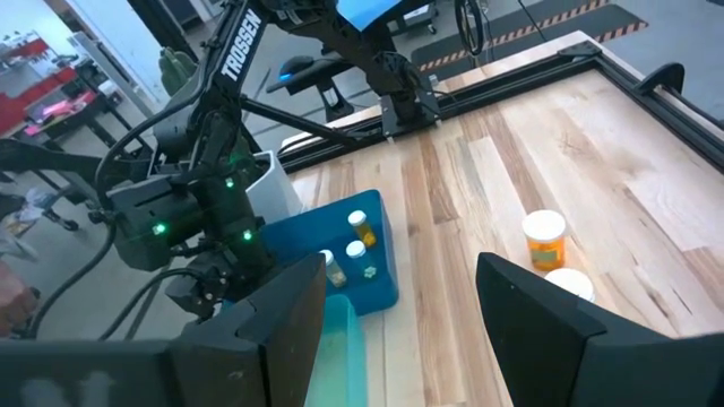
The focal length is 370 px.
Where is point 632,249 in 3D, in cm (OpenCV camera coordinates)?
(31.0, 5.0, 42.1)

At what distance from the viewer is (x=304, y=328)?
8.1 centimetres

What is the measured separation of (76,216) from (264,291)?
4.47m

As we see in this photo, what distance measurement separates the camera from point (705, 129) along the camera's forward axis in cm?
48.3

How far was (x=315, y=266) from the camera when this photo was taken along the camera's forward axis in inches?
3.69

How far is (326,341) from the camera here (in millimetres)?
495

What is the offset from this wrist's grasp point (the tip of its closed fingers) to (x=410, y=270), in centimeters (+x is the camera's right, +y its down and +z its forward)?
(5.3, 7.4, 42.0)

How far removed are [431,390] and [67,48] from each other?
508.6 centimetres

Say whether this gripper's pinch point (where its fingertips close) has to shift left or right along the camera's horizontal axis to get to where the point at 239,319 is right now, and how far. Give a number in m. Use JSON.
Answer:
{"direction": "left", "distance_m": 0.033}

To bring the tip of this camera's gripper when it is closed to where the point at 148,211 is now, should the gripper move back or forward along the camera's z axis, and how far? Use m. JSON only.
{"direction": "forward", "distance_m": 0.213}

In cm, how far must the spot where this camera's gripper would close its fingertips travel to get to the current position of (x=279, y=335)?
5.0

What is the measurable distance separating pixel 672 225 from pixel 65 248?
13.684ft

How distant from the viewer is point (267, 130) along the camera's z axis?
10.587 ft

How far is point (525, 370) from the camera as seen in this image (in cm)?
7.8

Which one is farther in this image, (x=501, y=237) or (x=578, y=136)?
(x=578, y=136)

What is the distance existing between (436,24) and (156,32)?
350.3 cm

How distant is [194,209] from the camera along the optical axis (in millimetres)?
357

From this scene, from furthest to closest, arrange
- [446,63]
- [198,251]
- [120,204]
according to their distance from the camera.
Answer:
[446,63], [198,251], [120,204]

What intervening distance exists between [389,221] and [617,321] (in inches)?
22.03

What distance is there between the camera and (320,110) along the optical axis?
3264 millimetres

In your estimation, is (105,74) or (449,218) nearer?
(449,218)

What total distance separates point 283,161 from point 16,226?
3.71 m

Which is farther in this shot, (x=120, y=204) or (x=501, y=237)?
(x=501, y=237)

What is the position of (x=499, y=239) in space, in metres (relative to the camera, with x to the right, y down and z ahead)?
(0.185, 0.045, 0.506)

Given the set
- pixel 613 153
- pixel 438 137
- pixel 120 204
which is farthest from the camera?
pixel 438 137

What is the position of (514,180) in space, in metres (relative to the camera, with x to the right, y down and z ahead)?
(0.234, -0.041, 0.578)

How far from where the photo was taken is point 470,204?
578 mm
